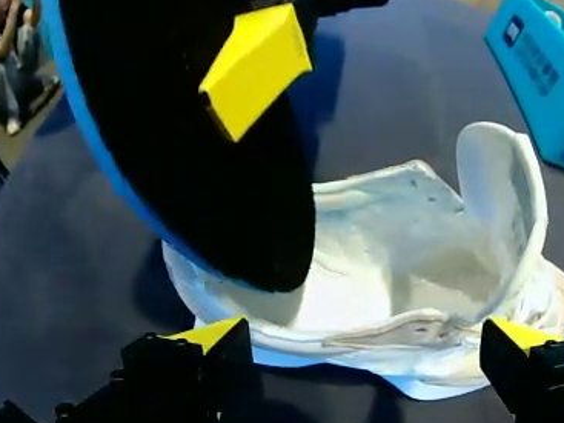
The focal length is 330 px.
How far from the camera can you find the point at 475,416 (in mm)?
171

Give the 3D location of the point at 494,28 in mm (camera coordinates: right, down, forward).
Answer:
(384, -362, 450)

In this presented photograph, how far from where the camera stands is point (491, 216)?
11.8cm

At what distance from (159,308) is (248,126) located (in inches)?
7.00

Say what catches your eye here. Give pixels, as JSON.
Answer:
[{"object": "shoe", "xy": [423, 273]}]

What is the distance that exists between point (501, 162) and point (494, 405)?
0.197 meters

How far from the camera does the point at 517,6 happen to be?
0.365 meters

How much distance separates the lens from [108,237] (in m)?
0.247

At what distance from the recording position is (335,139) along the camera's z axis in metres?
0.308

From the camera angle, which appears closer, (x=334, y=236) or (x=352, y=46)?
(x=334, y=236)

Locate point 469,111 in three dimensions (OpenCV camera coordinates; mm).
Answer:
(233, -130, 348)

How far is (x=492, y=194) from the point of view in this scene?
112 millimetres

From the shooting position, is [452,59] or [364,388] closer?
[364,388]

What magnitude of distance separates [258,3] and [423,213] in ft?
0.402

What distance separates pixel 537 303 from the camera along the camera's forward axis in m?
0.129

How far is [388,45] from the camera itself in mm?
420

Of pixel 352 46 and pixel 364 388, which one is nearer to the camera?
pixel 364 388

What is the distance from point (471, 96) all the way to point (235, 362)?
0.435m
